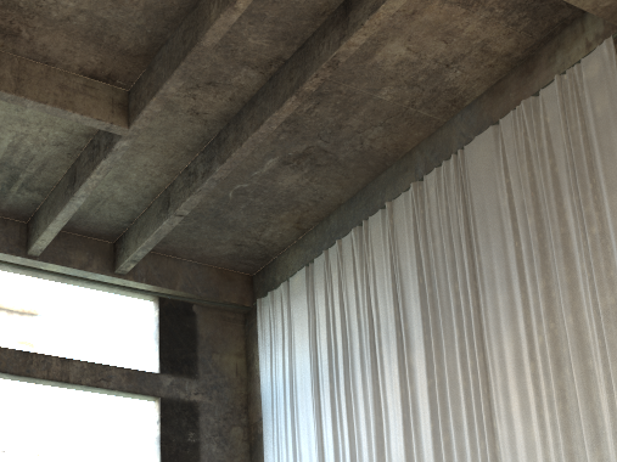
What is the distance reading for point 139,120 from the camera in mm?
13475

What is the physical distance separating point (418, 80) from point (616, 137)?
9.81ft

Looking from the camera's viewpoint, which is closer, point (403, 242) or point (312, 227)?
point (403, 242)

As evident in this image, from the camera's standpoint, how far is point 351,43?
12443 millimetres

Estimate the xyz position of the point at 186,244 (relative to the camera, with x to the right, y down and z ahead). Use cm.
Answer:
(-196, 23, 1748)

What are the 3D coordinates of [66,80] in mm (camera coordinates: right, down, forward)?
(-2919, -1773, 13383)

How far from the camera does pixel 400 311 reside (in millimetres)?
14500

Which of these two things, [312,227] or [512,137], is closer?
[512,137]

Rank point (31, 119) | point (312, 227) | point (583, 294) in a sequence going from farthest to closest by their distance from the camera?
point (312, 227), point (31, 119), point (583, 294)

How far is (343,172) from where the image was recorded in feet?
51.9

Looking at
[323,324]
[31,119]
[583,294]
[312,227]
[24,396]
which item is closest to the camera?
[583,294]

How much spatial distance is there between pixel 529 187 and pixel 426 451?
3.46m

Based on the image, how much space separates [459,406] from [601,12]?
15.4 feet

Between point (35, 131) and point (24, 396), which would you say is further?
point (24, 396)

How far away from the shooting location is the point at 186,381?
680 inches

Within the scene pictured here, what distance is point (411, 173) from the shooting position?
15.3m

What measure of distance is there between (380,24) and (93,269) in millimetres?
6813

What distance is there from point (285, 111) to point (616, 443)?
564cm

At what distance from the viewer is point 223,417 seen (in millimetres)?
17352

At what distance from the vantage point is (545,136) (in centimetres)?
1286

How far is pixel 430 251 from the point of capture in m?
14.3

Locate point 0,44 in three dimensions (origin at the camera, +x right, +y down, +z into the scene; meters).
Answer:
(-3.57, -2.12, 12.94)

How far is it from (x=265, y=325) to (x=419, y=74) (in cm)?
537
